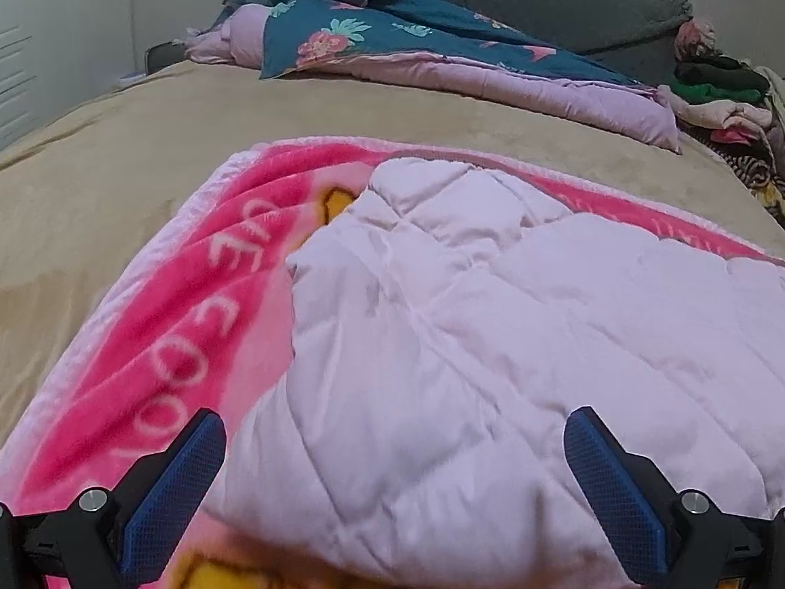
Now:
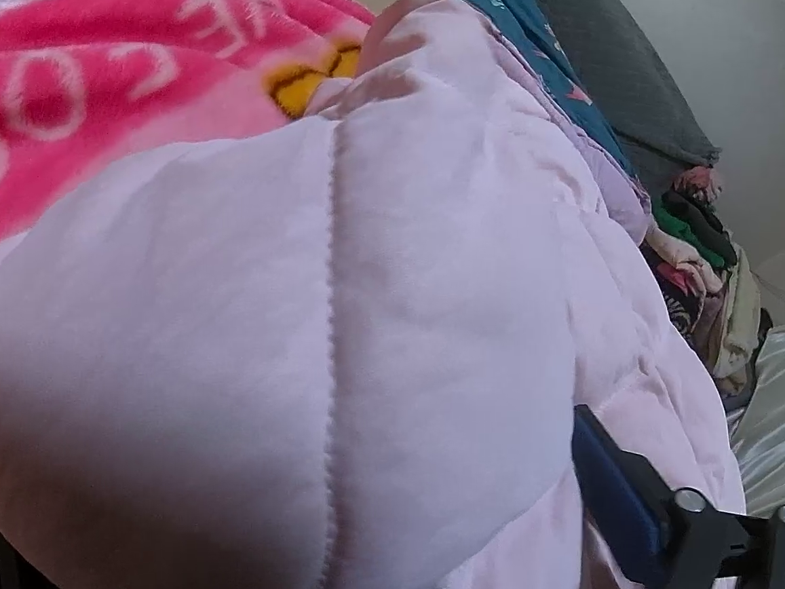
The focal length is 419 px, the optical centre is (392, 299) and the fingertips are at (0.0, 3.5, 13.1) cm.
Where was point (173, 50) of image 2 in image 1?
[226, 291]
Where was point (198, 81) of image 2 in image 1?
[252, 299]
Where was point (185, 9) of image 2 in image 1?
[213, 258]
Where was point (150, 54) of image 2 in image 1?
[217, 306]
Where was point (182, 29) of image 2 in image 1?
[220, 271]
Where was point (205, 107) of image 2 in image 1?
[266, 312]
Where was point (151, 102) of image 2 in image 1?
[236, 329]
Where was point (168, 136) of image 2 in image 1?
[257, 343]
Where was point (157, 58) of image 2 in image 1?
[222, 305]
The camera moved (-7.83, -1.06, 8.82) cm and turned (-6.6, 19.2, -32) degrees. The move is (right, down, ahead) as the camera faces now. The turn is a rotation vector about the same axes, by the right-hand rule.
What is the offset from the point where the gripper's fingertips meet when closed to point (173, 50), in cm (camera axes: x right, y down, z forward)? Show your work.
Match in image 1: (226, 291)
Lens distortion: too large to triangulate
Estimated depth ≈ 14.9 cm
Right of the camera ≈ -10.1 cm
Down from the camera ≈ -11.5 cm
From the fingertips = (right, down, depth) − fingertips = (-10.1, -11.5, 14.9) − (0.0, 3.5, 13.1) = (-10.1, -15.0, 1.8) cm
Between the fingers? no
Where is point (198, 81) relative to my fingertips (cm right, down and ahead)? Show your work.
Match in image 1: (252, 299)
Lens distortion: too large to triangulate
Estimated depth ≈ 16.1 cm
Right of the camera ≈ -9.0 cm
Down from the camera ≈ -10.2 cm
From the fingertips = (right, down, depth) − fingertips = (-9.0, -10.2, 16.1) − (0.0, 3.5, 13.1) = (-9.0, -13.7, 3.0) cm
Between the fingers? no
